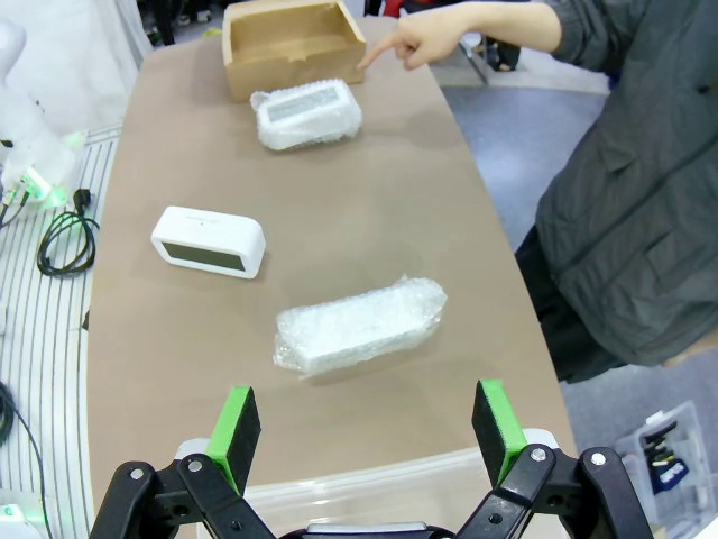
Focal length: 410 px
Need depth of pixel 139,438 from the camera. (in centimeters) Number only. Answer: 41.1
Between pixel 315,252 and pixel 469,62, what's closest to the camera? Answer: pixel 315,252
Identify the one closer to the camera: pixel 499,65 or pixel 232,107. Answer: pixel 232,107
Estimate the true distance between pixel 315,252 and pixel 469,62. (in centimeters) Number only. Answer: 219.7
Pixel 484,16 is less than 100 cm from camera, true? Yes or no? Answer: Yes
